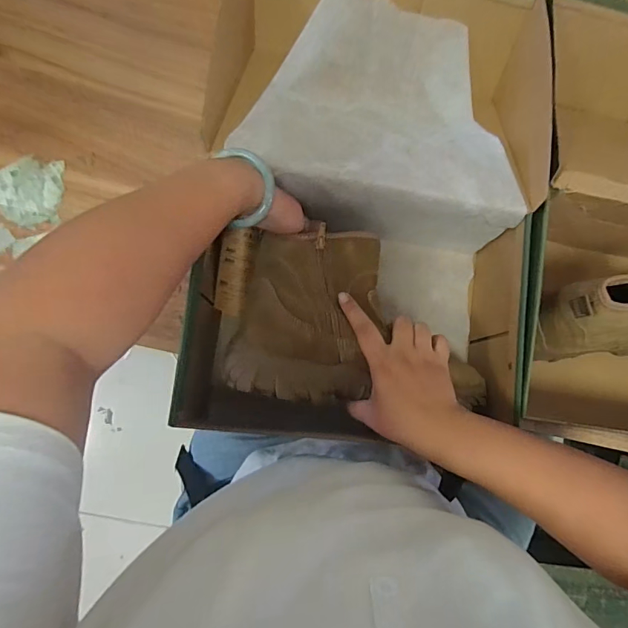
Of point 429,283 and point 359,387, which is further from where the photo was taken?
point 429,283

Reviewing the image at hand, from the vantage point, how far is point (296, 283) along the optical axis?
16.19 inches

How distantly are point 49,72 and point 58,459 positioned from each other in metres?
0.529

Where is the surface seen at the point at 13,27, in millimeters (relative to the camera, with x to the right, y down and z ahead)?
(-345, -334, 567)

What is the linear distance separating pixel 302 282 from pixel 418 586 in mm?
280

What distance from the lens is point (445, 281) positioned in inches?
20.38

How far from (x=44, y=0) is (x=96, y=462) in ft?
2.358

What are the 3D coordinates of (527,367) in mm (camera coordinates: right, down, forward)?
(211, 53, 380)

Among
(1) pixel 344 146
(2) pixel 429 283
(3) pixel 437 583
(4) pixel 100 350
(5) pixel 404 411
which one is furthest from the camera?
(2) pixel 429 283

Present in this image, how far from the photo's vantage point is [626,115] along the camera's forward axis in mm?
567

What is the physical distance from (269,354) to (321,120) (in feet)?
0.851

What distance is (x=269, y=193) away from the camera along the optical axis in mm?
380

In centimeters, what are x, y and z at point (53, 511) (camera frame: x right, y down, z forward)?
(-11.5, 9.0, 19.8)

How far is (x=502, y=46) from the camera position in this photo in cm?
52.3

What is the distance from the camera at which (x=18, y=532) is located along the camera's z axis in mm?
184

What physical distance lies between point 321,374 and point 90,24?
52.6 centimetres

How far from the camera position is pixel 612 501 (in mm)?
260

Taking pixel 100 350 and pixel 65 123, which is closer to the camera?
pixel 100 350

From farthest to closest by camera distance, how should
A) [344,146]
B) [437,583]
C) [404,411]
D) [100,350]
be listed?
[344,146], [404,411], [100,350], [437,583]

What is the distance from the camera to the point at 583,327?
1.332 feet

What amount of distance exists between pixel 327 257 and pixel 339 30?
278 millimetres

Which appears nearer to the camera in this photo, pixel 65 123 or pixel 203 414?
pixel 203 414

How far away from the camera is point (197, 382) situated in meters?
0.428
